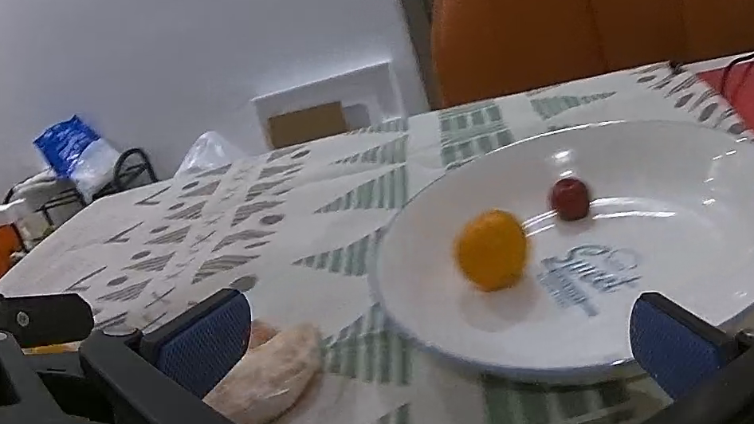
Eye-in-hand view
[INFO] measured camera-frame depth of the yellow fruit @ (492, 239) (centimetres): 27.2
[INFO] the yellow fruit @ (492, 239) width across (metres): 0.035
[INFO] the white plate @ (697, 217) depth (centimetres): 28.9
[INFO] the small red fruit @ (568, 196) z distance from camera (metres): 0.327
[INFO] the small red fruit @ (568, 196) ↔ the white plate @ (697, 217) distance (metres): 0.073
